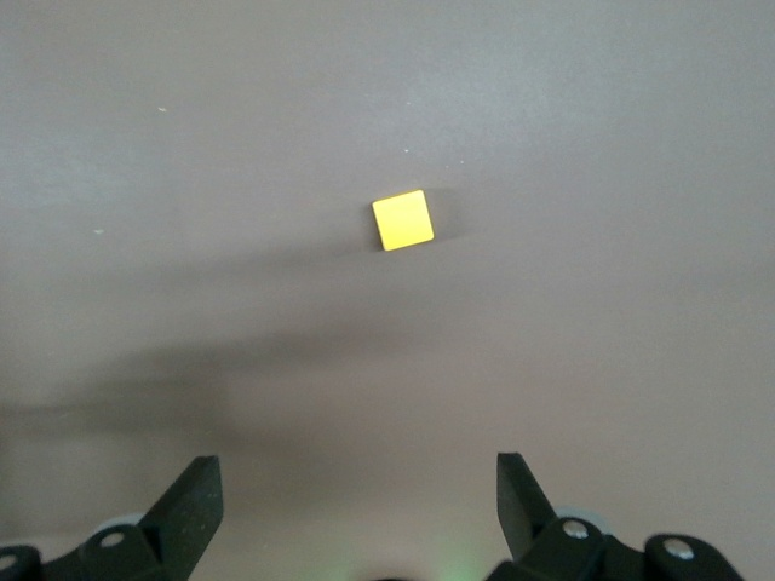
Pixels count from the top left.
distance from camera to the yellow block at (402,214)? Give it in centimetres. 45.5 cm, roughly.
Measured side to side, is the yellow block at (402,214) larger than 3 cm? yes
